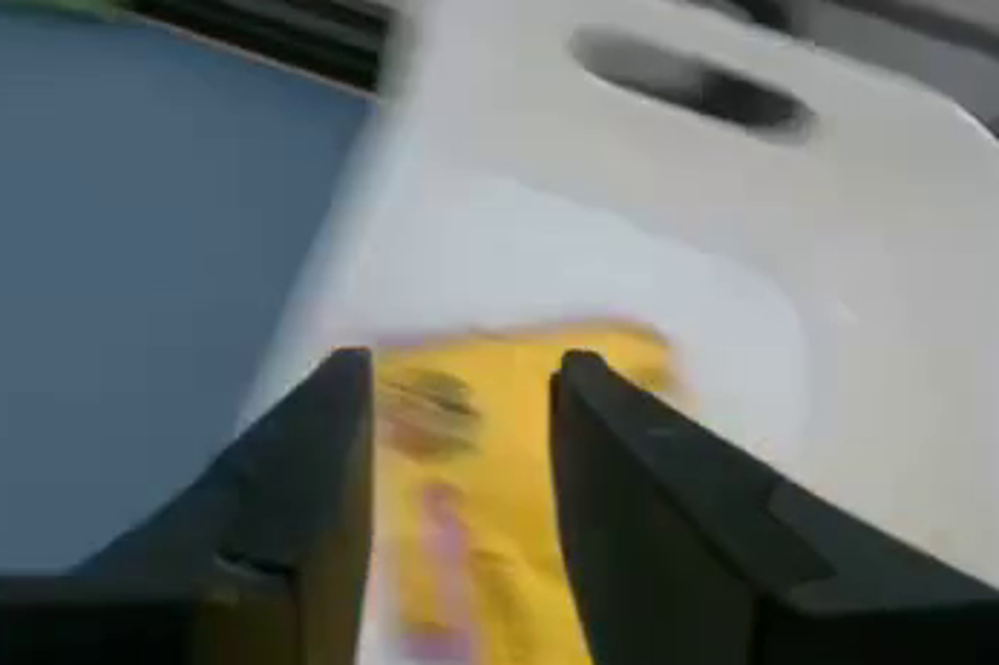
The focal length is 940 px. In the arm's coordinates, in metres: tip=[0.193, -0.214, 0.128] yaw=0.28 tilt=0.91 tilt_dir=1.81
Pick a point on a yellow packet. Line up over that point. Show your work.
Yellow packet: at (462, 464)
Where the gripper would land: (403, 578)
Gap right in the image ~ 0.014 m
Gap up in the image ~ 0.025 m
Image right, in the arm's axes = (cos(yaw), sin(yaw)) = (cos(0.28), sin(0.28)) = (0.961, 0.276)
Image up, in the arm's axes = (-sin(yaw), cos(yaw)) = (-0.276, 0.961)
Move = gap right * image right + gap up * image up = 0.014 * (0.961, 0.276) + 0.025 * (-0.276, 0.961) = (0.007, 0.028) m
Goal = tip + move = (0.193, -0.214) + (0.007, 0.028) = (0.200, -0.186) m
Distance to move = sqrt(0.007**2 + 0.028**2) = 0.029 m
Already lined up (within 0.02 m)? 0.029 >= 0.02, so no
